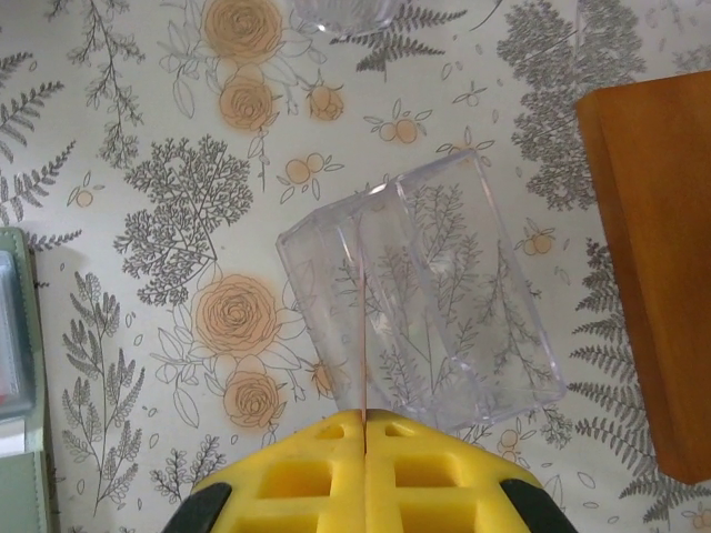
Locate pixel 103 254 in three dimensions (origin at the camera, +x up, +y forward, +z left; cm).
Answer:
(0.5, 20.5, 12.1)

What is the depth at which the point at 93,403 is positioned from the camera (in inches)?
7.88

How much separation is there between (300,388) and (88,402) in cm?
9.8

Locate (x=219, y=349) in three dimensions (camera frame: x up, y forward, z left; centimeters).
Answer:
(-4.0, 20.9, 6.7)

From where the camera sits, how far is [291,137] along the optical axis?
22.0cm

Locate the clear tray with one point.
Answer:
(422, 301)

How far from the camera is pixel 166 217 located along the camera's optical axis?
0.688 ft

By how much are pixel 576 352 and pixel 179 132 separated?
236 mm

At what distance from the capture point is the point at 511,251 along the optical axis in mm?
233

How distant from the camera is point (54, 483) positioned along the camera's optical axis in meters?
0.196

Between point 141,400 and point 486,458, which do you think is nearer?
point 486,458

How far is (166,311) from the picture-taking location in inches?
8.15

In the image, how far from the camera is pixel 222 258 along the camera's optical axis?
212mm

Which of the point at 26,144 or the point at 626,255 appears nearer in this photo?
the point at 26,144

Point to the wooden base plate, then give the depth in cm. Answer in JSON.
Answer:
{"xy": [656, 279], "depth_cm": 22.6}

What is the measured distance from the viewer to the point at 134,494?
0.200m

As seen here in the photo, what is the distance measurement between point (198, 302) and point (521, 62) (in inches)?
8.50

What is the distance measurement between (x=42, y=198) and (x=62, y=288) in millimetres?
44
